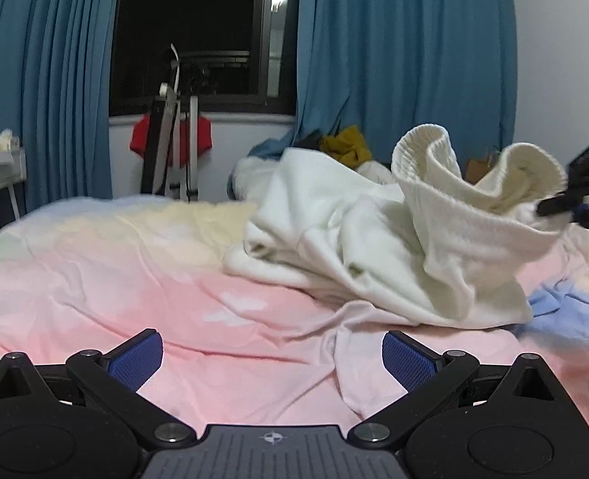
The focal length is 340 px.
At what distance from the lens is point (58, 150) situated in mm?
1562

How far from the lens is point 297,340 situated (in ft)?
0.937

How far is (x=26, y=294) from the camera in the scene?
282 mm

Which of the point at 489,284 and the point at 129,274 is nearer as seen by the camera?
the point at 489,284

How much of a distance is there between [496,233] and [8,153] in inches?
75.77

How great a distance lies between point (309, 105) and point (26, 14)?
1.880 meters

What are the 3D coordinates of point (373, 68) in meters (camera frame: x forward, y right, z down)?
(1.602, 0.417, -0.888)

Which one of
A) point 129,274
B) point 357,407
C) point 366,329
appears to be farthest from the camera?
point 129,274

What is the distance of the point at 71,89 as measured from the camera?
4.834ft

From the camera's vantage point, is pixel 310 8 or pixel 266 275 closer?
pixel 266 275

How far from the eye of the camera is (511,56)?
5.295ft

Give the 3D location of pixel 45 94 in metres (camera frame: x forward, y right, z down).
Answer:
(1.457, -1.407, -0.854)

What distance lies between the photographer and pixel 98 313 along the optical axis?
0.283 m

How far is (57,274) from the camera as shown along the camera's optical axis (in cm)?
33.4

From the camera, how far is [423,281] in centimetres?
32.7

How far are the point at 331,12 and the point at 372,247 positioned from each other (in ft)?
5.418

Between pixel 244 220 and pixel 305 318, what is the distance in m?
0.295

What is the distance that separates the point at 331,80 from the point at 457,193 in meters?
1.487

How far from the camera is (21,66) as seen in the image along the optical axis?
1.369 metres

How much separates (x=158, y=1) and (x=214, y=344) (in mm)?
2114

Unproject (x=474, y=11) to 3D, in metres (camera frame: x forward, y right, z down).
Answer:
(1.531, 1.112, -1.386)

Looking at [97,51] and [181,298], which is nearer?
[181,298]

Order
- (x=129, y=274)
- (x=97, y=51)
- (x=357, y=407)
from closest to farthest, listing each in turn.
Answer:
(x=357, y=407) → (x=129, y=274) → (x=97, y=51)
